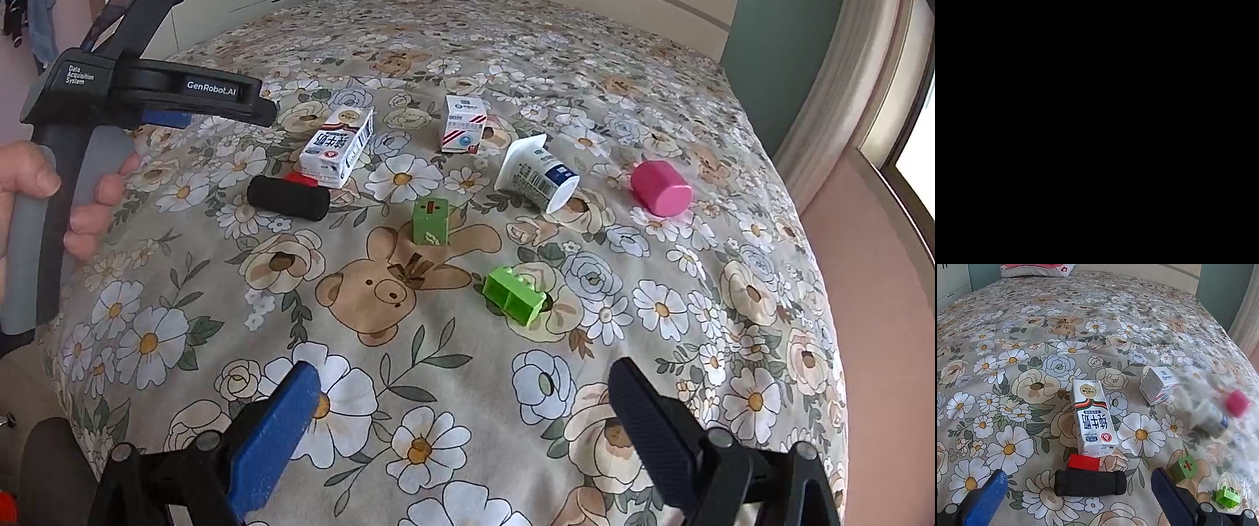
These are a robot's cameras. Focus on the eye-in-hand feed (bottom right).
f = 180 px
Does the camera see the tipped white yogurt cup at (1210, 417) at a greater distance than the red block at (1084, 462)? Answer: yes
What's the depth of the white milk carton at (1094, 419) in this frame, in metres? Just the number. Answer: 0.24
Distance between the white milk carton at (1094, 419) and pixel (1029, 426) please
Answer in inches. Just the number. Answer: 4
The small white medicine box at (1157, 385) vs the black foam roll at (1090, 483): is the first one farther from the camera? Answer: yes
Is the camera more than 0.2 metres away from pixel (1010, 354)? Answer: yes
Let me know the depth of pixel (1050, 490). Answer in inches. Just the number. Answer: 8
